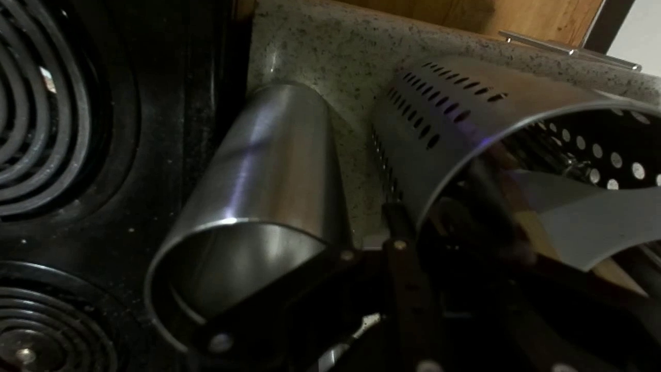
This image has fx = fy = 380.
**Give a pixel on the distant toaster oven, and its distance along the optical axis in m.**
I can't see the distant toaster oven here.

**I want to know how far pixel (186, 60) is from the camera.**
0.224m

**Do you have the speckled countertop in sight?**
Yep

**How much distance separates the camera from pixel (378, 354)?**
0.083m

